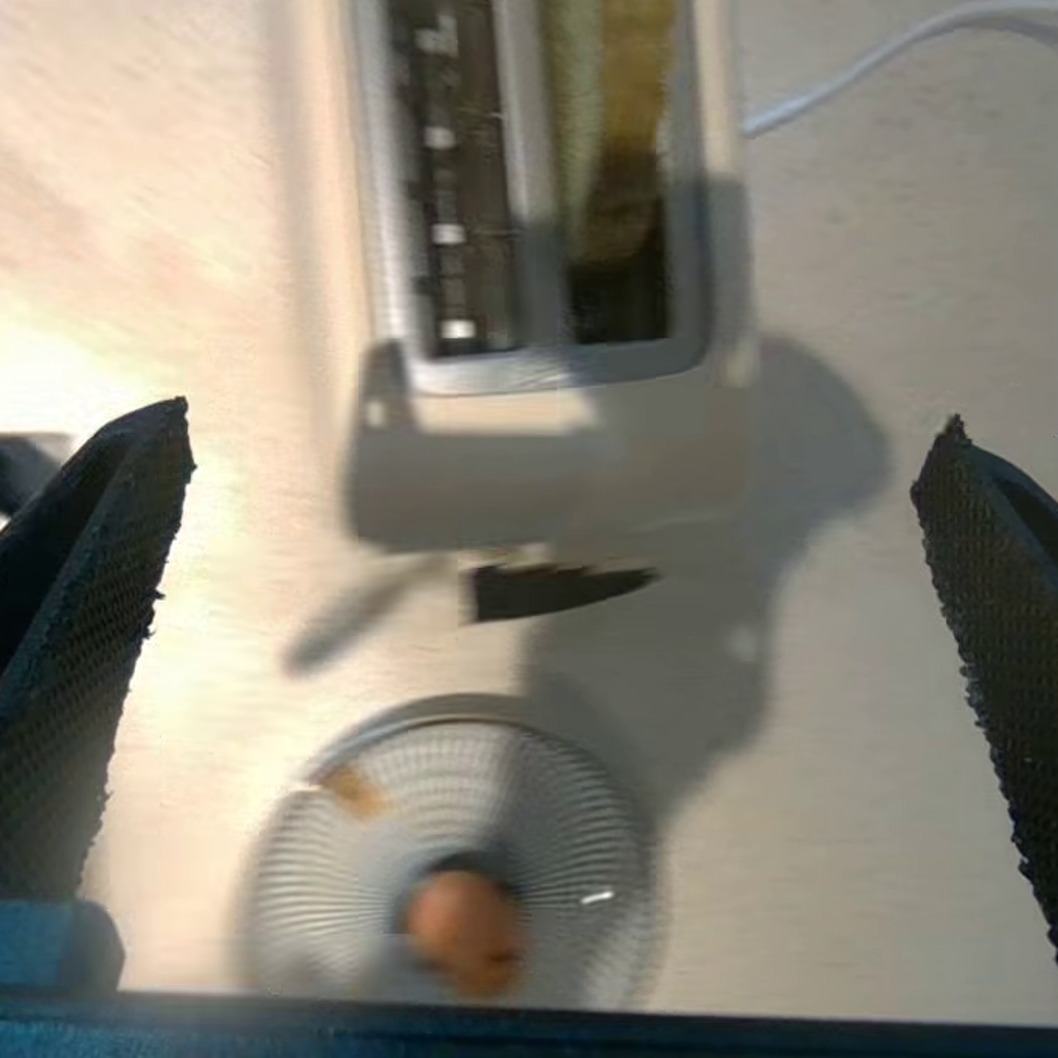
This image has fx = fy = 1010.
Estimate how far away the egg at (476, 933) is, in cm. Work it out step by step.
Physical size ~ 4.7 cm
Endpoints: (407, 933), (523, 933)
Size in the image = 523 - 407 = 116 px
Depth = focal length * physical size / size in the image = 1010 * 4.7 / 116 = 40.9 cm
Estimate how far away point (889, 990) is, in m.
0.45
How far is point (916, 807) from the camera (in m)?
0.44
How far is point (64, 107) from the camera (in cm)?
37.4
